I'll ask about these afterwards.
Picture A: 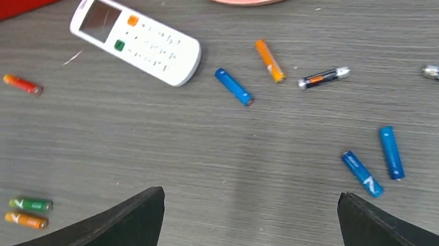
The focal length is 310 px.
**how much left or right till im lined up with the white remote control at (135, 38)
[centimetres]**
10.9 cm left

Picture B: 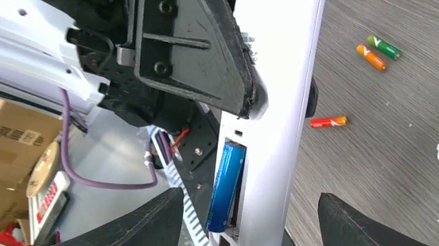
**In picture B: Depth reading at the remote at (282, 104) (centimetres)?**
12.0 cm

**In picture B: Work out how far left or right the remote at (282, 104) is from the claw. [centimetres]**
1.3 cm right

